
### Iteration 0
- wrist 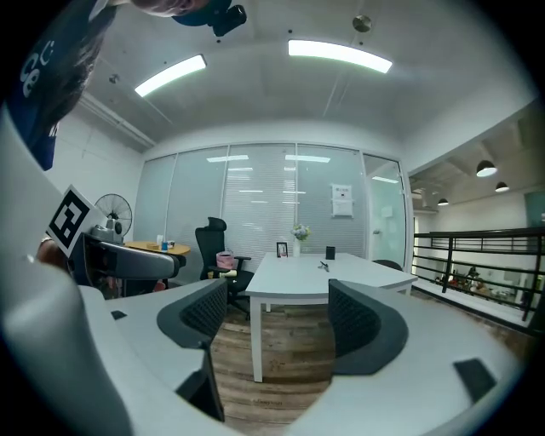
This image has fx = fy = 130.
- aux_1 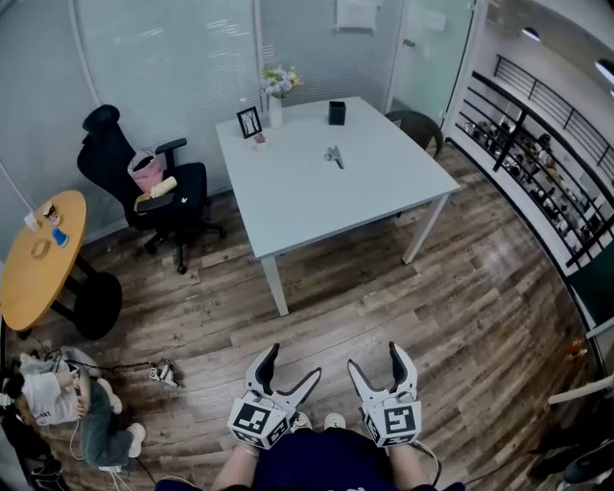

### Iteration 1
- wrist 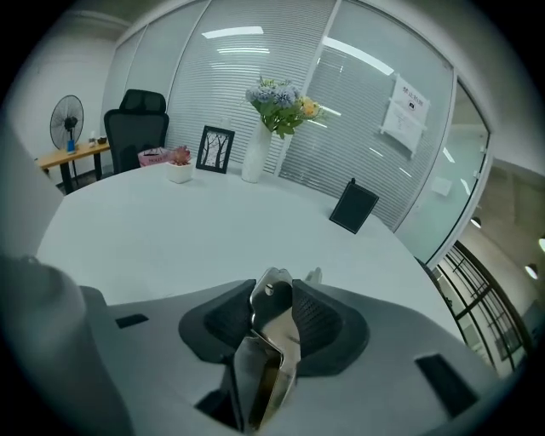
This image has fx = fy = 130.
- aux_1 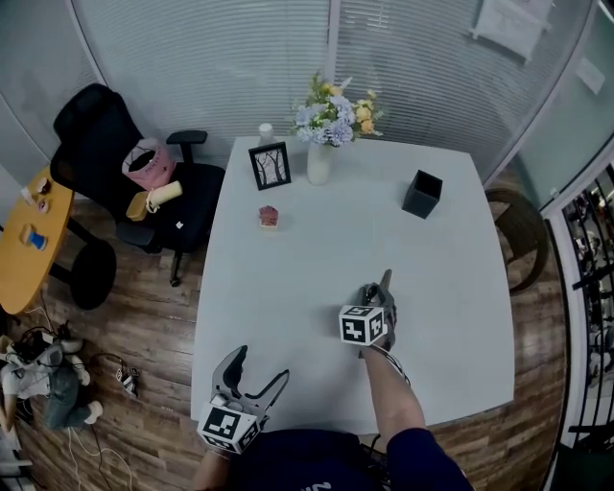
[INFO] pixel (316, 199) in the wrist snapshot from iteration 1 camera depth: 0.47 m.
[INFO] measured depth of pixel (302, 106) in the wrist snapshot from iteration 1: 0.28 m.
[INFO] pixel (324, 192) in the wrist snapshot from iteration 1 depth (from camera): 0.83 m.
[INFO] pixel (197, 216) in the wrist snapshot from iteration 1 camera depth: 0.19 m.
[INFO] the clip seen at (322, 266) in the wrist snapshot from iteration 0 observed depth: 0.91 m.
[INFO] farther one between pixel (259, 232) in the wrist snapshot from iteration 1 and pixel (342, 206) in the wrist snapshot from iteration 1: Pixel (342, 206) in the wrist snapshot from iteration 1.
